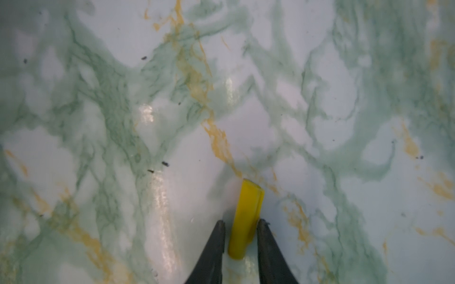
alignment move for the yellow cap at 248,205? Translate 0.7cm right and 1.5cm up.
